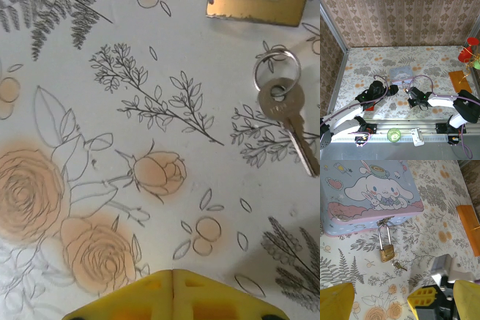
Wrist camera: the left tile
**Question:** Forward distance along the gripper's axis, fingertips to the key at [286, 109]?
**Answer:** Approx. 2.4 centimeters.

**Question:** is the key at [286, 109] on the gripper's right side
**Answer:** Yes.

